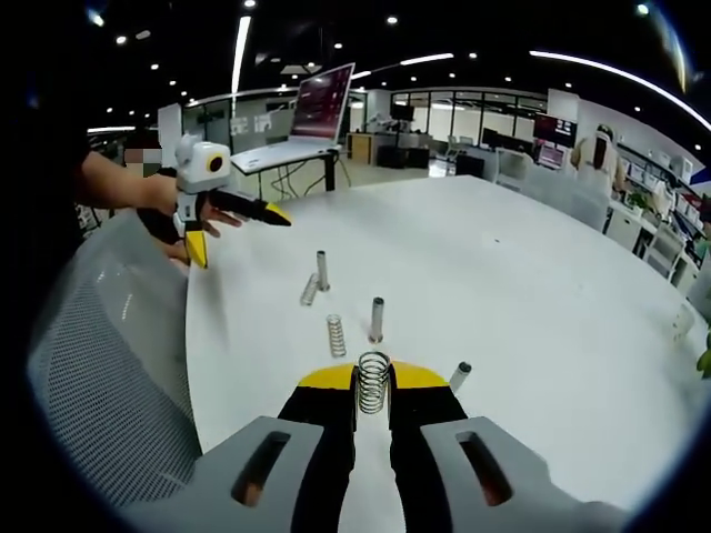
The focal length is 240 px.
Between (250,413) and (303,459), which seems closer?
(303,459)

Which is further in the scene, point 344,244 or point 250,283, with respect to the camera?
point 344,244

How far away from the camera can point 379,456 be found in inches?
5.62

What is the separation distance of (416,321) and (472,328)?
74 mm

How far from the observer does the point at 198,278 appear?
335mm

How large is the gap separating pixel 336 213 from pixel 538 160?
3395 millimetres

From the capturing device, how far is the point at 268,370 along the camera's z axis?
0.692 feet

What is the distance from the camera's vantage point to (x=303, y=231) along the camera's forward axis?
19.05 inches

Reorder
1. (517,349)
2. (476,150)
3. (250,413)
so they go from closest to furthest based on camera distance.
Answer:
(250,413)
(517,349)
(476,150)

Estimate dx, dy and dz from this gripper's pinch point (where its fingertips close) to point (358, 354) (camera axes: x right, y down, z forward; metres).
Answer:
(-0.011, 0.037, 0.110)

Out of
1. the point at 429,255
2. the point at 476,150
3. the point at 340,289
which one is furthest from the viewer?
the point at 476,150

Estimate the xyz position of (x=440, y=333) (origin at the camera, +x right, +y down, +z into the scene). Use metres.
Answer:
(0.089, 0.085, 0.260)

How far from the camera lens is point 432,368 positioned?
220 millimetres

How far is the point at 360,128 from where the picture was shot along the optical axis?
5509 mm

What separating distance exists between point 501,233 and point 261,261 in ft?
1.751

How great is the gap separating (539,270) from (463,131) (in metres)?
6.029

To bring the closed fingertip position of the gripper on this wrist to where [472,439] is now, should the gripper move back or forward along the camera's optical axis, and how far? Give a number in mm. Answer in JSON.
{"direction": "back", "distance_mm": 74}

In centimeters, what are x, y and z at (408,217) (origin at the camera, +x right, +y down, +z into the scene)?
(10.6, -10.9, 56.3)

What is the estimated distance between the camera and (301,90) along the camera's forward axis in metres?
0.662

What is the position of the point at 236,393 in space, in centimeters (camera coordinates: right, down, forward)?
(-12.8, 13.1, 18.1)

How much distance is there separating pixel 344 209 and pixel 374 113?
616.5 cm

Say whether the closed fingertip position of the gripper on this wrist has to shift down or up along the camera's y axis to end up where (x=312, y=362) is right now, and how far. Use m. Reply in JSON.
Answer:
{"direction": "down", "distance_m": 0.043}

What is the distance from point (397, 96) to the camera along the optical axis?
523.5cm

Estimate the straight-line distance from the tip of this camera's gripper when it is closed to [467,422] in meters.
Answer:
0.074

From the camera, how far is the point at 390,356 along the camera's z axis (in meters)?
0.233

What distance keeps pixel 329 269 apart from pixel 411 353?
19.1 cm

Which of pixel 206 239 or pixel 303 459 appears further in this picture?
pixel 206 239
